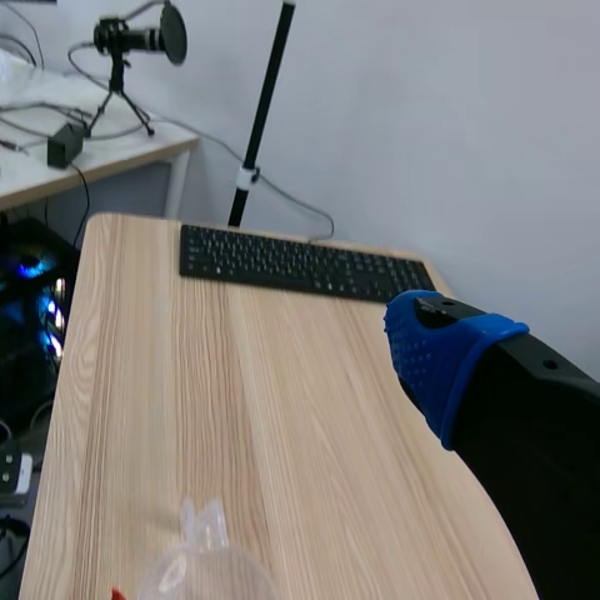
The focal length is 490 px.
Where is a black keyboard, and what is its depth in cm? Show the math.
Position in the image: (216, 255)
Opposite edges: (180, 249), (432, 284)
Span in pixels = √((432 - 180)² + (284 - 249)²) = 254 px
Real span ≈ 40.6 cm
Depth = focal length × real span / span in pixels = 490 × 40.6 / 254 = 78.3 cm
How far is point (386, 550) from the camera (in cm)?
44.3
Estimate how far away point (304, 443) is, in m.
0.515
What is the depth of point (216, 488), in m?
0.455
